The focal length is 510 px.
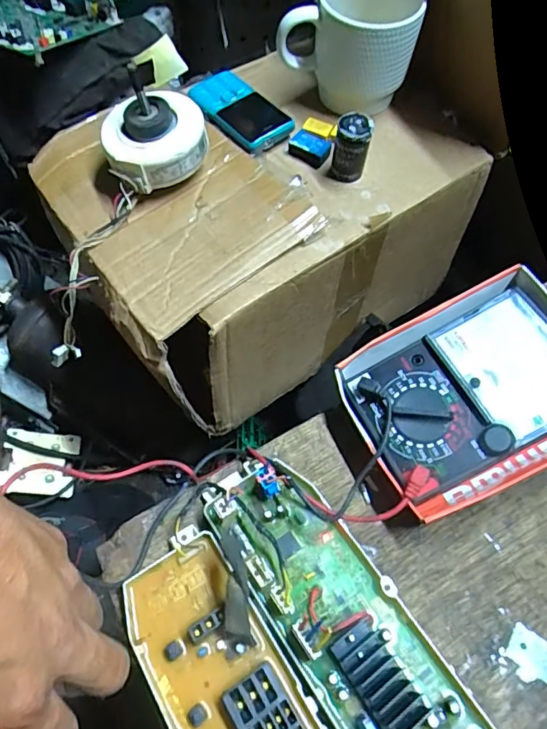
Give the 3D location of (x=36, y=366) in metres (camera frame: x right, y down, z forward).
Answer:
(-0.299, 0.002, 0.633)

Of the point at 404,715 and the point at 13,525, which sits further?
the point at 404,715

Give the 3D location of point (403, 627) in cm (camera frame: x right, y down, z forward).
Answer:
(7.9, 16.0, 32.2)

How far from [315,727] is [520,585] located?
0.16 meters

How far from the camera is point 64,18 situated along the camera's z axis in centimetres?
56.5

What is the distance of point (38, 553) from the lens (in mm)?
221

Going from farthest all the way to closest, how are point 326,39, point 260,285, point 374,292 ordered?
point 374,292
point 326,39
point 260,285

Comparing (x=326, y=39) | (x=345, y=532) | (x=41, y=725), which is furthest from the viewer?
(x=326, y=39)

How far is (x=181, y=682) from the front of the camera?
308mm

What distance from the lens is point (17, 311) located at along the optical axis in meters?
0.60

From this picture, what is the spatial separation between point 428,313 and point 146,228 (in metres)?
0.25

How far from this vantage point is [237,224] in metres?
0.42

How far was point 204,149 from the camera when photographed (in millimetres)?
440

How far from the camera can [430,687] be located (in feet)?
1.01

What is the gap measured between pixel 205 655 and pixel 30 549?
15.0cm

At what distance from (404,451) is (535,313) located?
136 mm

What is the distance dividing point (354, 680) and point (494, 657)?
3.80 inches

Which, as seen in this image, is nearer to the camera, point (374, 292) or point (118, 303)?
point (118, 303)

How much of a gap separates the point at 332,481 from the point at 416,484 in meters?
0.07

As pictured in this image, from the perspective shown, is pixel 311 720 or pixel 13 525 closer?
pixel 13 525

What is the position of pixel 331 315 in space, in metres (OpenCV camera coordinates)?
(0.059, -0.051, 0.518)

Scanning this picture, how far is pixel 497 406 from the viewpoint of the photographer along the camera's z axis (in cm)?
35.3

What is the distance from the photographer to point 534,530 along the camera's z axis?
37.2 centimetres
